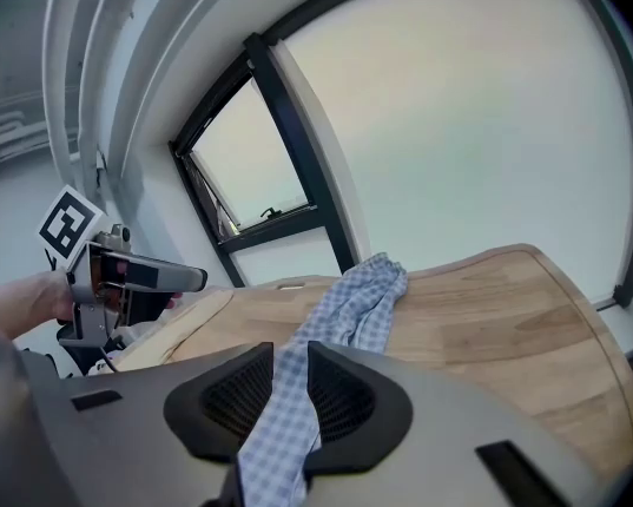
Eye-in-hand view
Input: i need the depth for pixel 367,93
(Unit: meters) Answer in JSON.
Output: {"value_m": 0.553}
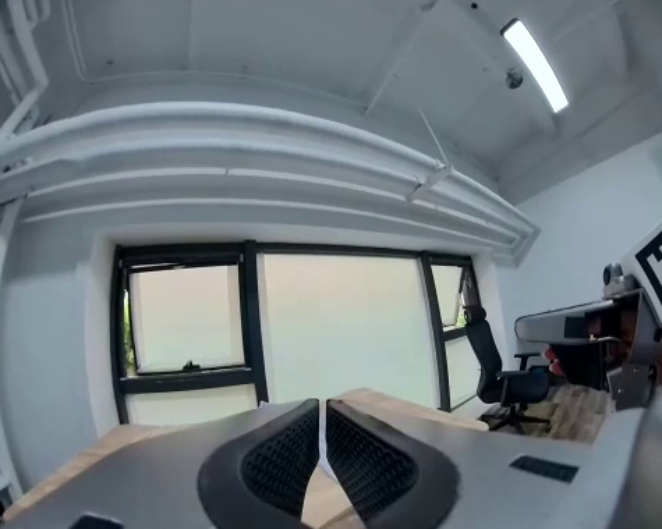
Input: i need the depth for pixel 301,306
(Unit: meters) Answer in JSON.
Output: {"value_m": 1.527}
